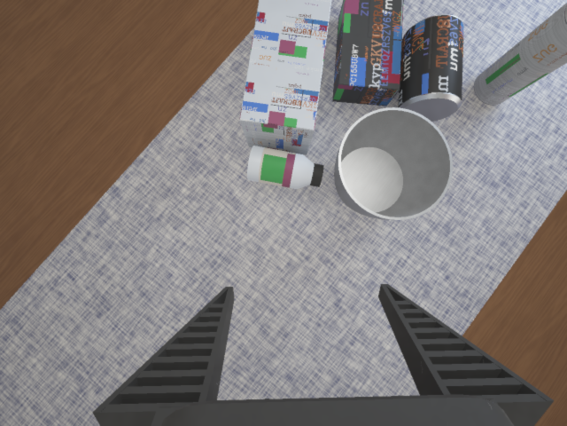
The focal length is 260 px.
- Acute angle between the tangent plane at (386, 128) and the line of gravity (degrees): 9
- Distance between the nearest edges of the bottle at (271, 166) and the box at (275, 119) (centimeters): 0.6
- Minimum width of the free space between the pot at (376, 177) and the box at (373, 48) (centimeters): 5.3
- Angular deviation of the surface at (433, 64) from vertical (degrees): 68
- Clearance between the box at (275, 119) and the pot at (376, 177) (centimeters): 3.3
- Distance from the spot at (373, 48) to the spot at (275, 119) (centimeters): 18.0
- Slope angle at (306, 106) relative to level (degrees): 0
